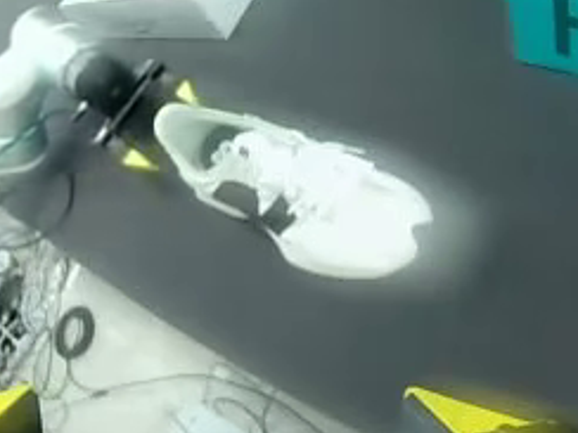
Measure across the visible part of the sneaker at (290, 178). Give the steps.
Real span ~ 9.4 cm
Edge pixels: (271, 238), (305, 134)
Span in the image = sqrt((305 - 271)**2 + (238 - 134)**2) = 109 px
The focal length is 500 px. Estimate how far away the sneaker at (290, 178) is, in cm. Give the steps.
Depth = focal length * real span / span in the image = 500 * 9.4 / 109 = 43.1 cm
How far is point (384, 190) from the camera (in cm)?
38.8
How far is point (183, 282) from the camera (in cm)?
55.6
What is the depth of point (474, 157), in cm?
43.4
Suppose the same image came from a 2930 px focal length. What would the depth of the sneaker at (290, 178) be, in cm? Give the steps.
Depth = focal length * real span / span in the image = 2930 * 9.4 / 109 = 252.7 cm
